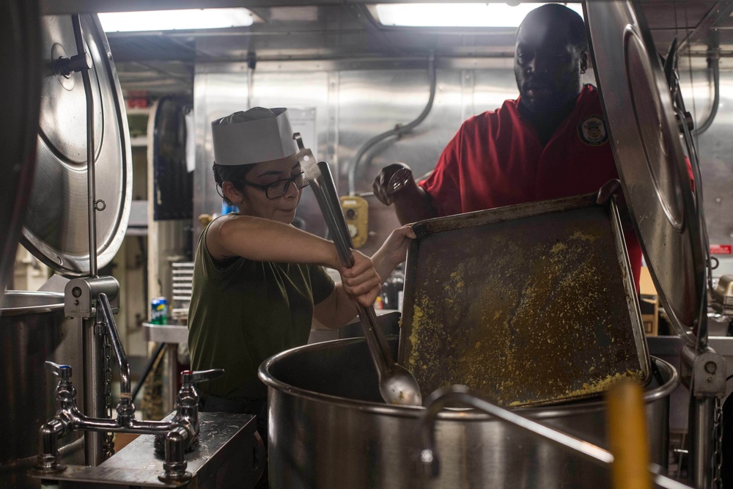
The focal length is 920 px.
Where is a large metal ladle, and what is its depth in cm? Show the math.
Pixel: (374, 337)
Edge pixels: (297, 133), (403, 403)
Apparent size = sqrt((403 - 297)**2 + (403 - 133)**2) = 290 px
Physical size ~ 58.7 cm
Depth = focal length * physical size / apparent size = 920 * 58.7 / 290 = 186.2 cm
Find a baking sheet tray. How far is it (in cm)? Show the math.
Pixel: (522, 303)
Edge pixels: (403, 305), (636, 303)
Apparent size = sqrt((636 - 403)**2 + (305 - 303)**2) = 233 px
Physical size ~ 52.0 cm
Depth = focal length * physical size / apparent size = 920 * 52.0 / 233 = 205.3 cm
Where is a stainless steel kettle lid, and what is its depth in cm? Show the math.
Pixel: (70, 153)
Edge pixels: (76, 274), (80, 17)
Apparent size = sqrt((80 - 76)**2 + (274 - 17)**2) = 257 px
Physical size ~ 59.9 cm
Depth = focal length * physical size / apparent size = 920 * 59.9 / 257 = 214.4 cm
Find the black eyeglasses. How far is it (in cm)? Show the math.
Pixel: (280, 185)
Edge pixels: (242, 182), (309, 181)
Apparent size = sqrt((309 - 242)**2 + (182 - 181)**2) = 67 px
Physical size ~ 17.8 cm
Depth = focal length * physical size / apparent size = 920 * 17.8 / 67 = 244.4 cm
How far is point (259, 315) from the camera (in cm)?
240.2
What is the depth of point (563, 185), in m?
2.694
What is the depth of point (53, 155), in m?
2.082
